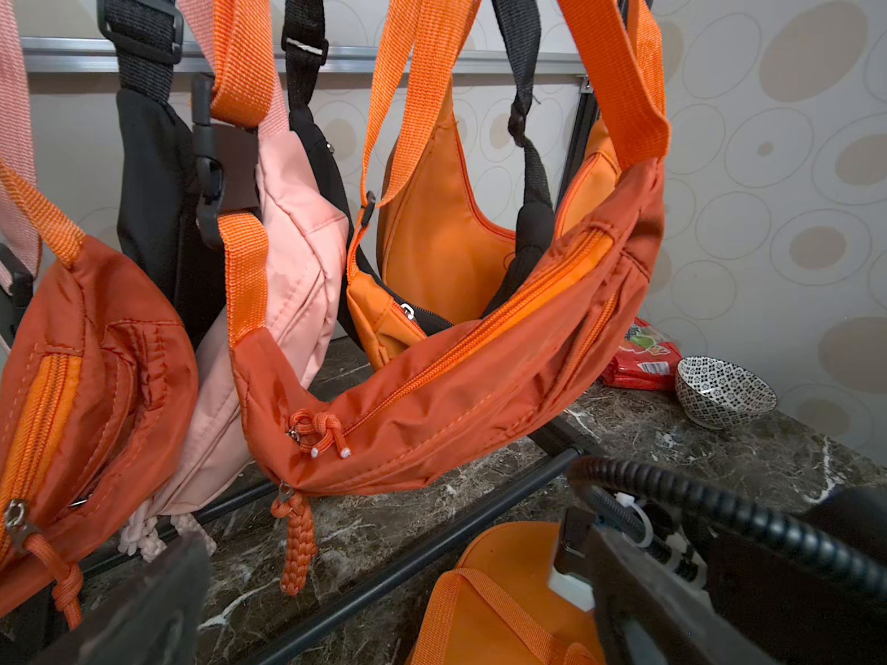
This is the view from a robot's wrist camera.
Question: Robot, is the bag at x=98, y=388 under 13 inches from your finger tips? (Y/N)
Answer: Y

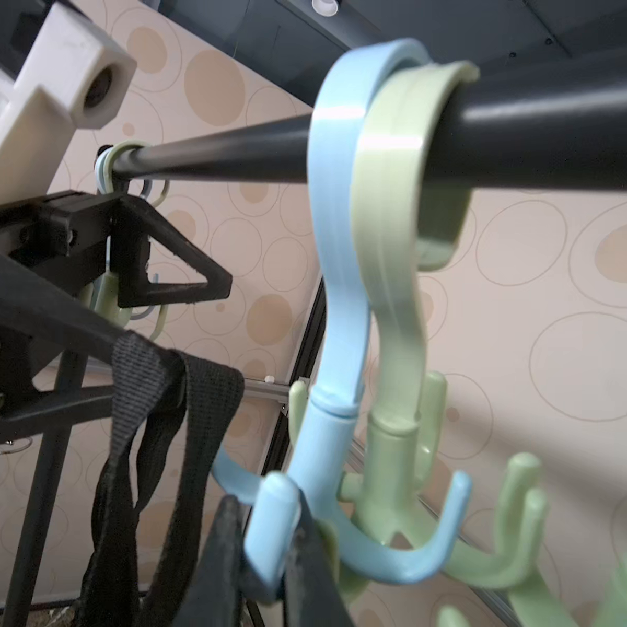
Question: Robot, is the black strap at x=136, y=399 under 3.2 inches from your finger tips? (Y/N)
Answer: Y

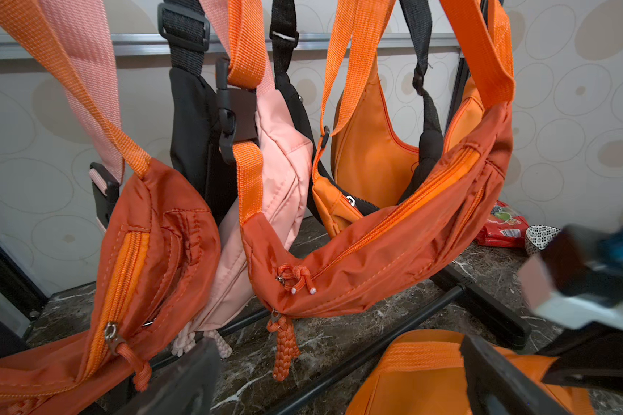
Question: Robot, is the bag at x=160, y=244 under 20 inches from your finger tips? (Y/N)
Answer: Y

